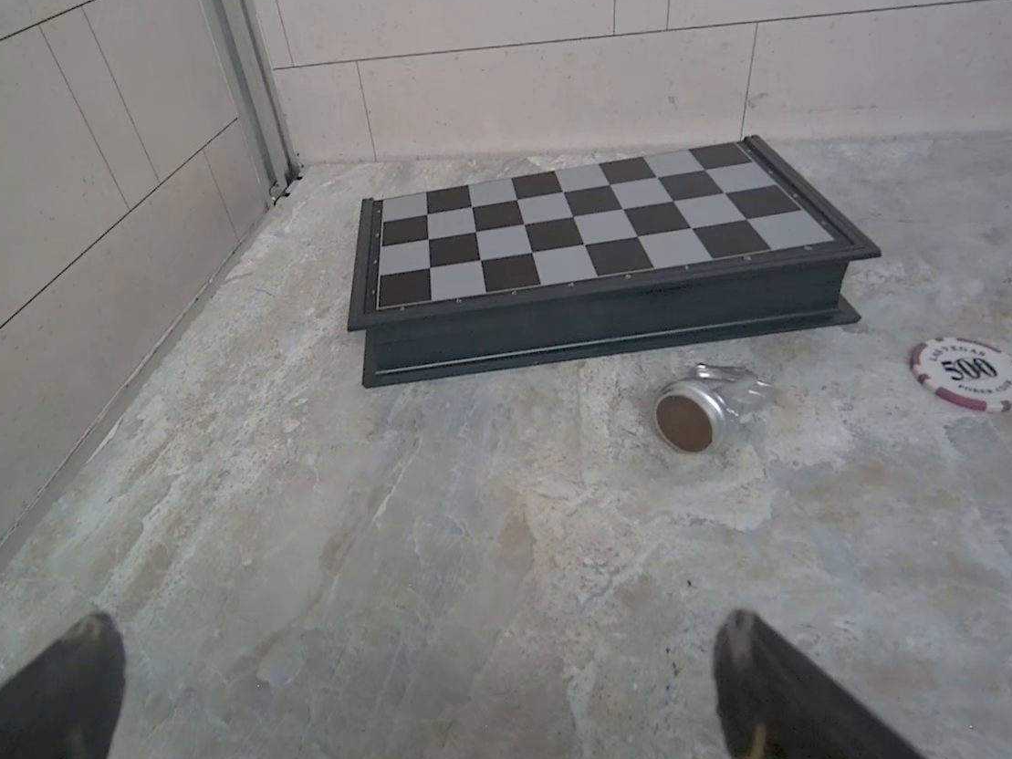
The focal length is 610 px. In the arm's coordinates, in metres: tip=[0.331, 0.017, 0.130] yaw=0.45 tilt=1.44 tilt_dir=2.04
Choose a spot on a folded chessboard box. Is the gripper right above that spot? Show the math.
Folded chessboard box: at (603, 252)
Spot straight below the gripper: below the image
Gap right in the image ≈ 0.089 m
Gap up in the image ≈ 0.218 m
Image right, in the arm's axes = (cos(yaw), sin(yaw)) = (cos(0.45), sin(0.45)) = (0.900, 0.435)
Image up, in the arm's axes = (-sin(yaw), cos(yaw)) = (-0.435, 0.900)
Move = gap right · image right + gap up · image up = 0.089 · (0.900, 0.435) + 0.218 · (-0.435, 0.900) = (-0.015, 0.235) m
Target = tip + move = (0.331, 0.017) + (-0.015, 0.235) = (0.316, 0.252) m
Length of the move = √((-0.015)² + 0.235²) = 0.235 m
Lined up (within 0.02 m)? 0.235 ≥ 0.02, so no
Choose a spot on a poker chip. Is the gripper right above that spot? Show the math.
Poker chip: at (971, 375)
Spot straight below the gripper: below the image
Gap right in the image ≈ 0.226 m
Gap up in the image ≈ 0.145 m
Image right, in the arm's axes = (cos(yaw), sin(yaw)) = (cos(0.45), sin(0.45)) = (0.900, 0.435)
Image up, in the arm's axes = (-sin(yaw), cos(yaw)) = (-0.435, 0.900)
Move = gap right · image right + gap up · image up = 0.226 · (0.900, 0.435) + 0.145 · (-0.435, 0.900) = (0.140, 0.229) m
Target = tip + move = (0.331, 0.017) + (0.140, 0.229) = (0.471, 0.246) m
Length of the move = √(0.140² + 0.229²) = 0.268 m
Lined up (within 0.02 m)? 0.268 ≥ 0.02, so no
